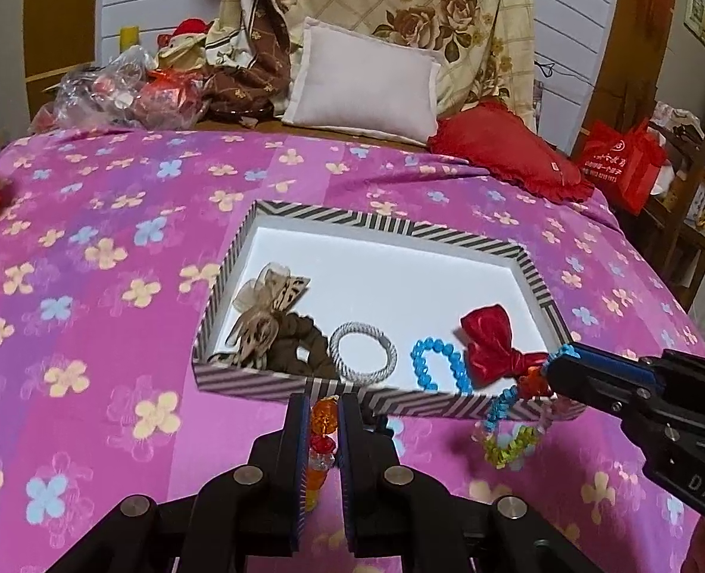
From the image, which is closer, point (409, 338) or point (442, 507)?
point (442, 507)

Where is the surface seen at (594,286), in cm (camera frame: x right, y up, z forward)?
(36.9, 0.6, 47.0)

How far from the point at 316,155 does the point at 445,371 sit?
442mm

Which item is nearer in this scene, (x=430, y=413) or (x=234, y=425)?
(x=234, y=425)

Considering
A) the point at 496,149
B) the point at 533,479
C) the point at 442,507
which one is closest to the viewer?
the point at 442,507

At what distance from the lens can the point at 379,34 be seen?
2.952 ft

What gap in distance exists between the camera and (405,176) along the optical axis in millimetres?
574

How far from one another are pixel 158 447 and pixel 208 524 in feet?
0.603

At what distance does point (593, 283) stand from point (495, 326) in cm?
30.2

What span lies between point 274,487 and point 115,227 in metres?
0.412

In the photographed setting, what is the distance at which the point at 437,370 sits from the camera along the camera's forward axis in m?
0.294

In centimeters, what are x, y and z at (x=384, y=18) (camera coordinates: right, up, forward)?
(10.7, 77.9, 85.4)

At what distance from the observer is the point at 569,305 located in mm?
416

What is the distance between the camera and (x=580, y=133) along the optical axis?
3.750ft

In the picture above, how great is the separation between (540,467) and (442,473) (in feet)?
0.292

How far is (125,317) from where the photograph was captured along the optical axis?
275mm

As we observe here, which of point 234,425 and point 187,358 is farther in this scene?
point 187,358

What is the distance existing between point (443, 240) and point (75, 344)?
394mm

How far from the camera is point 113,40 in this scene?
2.579 ft

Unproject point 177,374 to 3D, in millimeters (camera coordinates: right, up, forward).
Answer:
(-130, -65, 245)

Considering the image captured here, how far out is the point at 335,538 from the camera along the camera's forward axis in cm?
18.0

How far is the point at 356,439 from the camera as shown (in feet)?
0.292

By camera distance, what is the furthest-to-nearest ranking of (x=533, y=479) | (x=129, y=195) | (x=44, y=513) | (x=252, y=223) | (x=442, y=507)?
(x=129, y=195), (x=252, y=223), (x=533, y=479), (x=44, y=513), (x=442, y=507)
